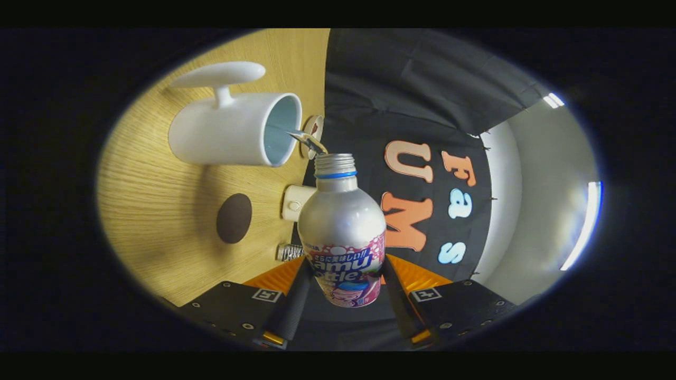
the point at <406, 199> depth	84.0cm
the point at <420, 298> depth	7.0cm
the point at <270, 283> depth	9.3cm
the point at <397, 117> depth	85.3cm
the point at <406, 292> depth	8.2cm
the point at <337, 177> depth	10.8cm
